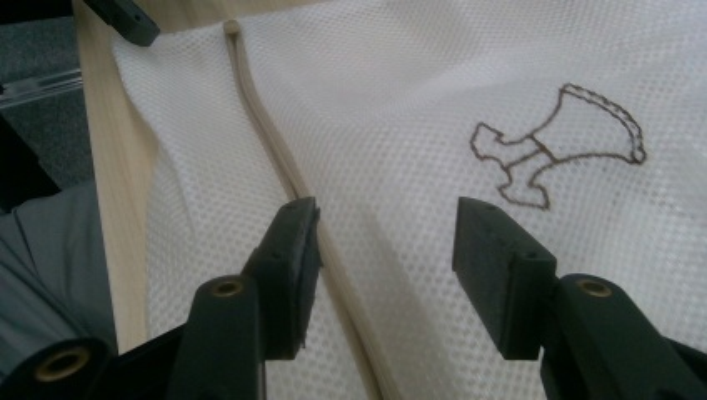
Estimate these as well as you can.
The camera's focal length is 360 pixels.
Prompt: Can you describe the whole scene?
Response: White textured fabric is spread over a light wooden table, with a beige strip running along it and a brown stitched outline to the right. Two dark gripper fingers reach in from the bottom of the view. At the left, beyond the table edge, there is grey cloth and a dark floor.

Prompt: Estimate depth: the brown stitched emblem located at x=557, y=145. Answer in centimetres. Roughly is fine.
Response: Around 19 centimeters

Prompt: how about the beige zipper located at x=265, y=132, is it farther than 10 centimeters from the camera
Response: Yes

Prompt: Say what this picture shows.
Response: A black gripper is held over white textured fabric that lies on a wooden surface.

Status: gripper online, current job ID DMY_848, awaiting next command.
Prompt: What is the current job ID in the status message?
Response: DMY_848

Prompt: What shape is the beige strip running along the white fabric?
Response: It is a long, narrow, slightly curved band.

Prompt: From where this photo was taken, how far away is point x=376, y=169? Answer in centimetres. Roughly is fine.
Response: Around 18 centimeters

